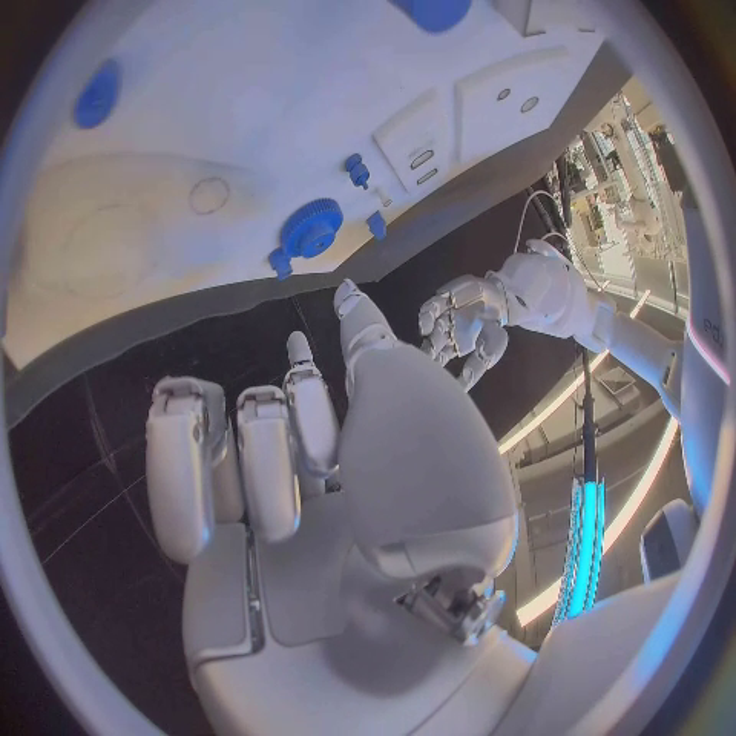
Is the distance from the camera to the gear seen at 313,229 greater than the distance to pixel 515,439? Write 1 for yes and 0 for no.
0
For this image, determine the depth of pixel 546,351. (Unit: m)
Its depth is about 1.023 m.
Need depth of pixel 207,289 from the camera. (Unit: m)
The depth is 0.157 m.
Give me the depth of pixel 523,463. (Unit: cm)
Estimated at 263.0 cm.
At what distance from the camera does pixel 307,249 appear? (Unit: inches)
Around 6.8 in.
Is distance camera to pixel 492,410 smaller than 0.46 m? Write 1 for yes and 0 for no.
0
